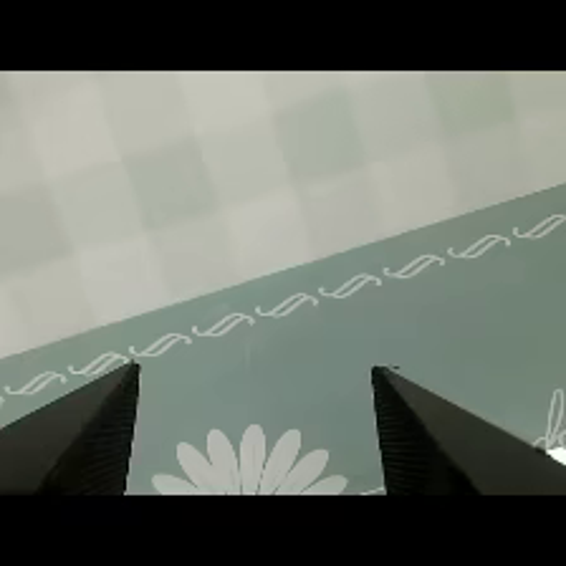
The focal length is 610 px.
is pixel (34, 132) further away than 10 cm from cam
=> Yes
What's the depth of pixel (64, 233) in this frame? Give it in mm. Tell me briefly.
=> Pixel (64, 233) sits 306 mm from the camera.
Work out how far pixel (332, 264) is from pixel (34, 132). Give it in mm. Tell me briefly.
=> The Euclidean distance from pixel (332, 264) to pixel (34, 132) measures 162 mm.
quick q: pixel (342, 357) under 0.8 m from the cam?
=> Yes
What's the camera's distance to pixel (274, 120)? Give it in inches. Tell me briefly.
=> The estimated depth of pixel (274, 120) from the camera is 11.8 in.
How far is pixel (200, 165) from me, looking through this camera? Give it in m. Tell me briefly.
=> From where the picture was taken, pixel (200, 165) is about 0.302 m away.
